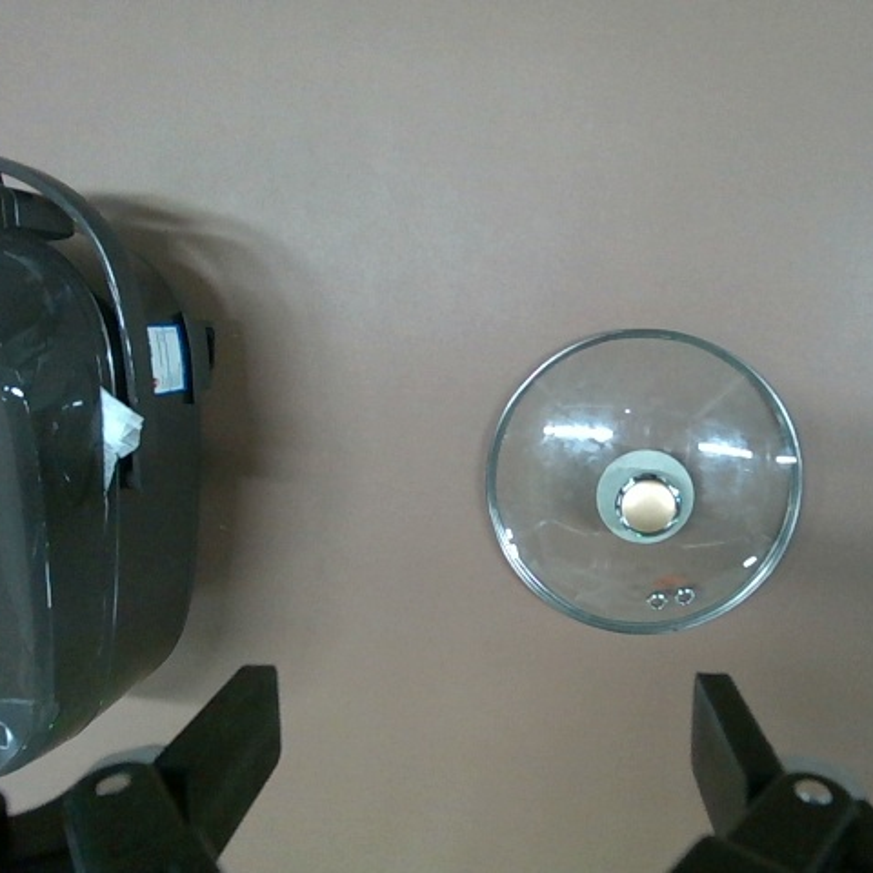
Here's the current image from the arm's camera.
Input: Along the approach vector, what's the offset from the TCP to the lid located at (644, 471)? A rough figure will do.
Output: 13 in
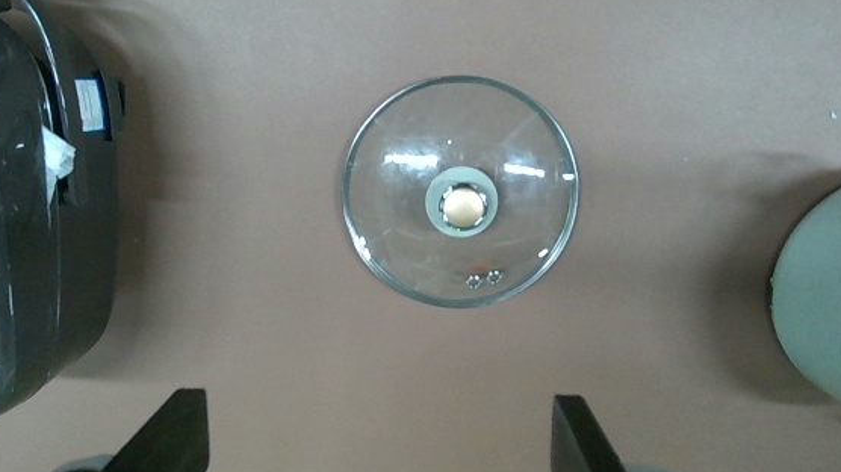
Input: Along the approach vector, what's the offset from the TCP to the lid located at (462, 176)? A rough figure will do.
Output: 16 in
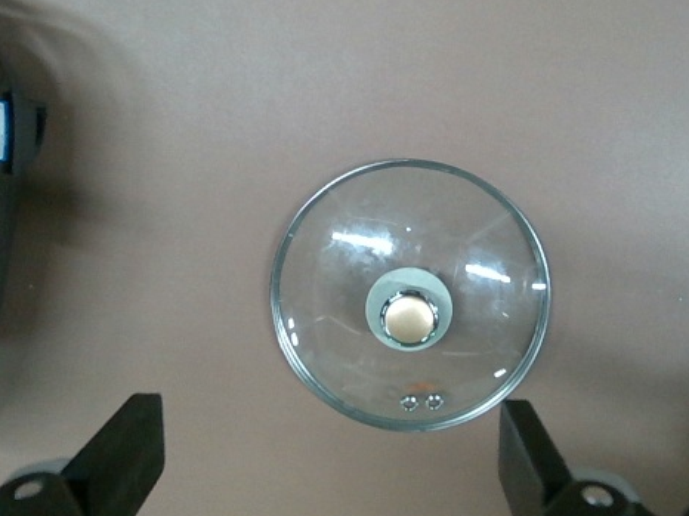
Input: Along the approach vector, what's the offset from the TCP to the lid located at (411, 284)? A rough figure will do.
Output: 12 in
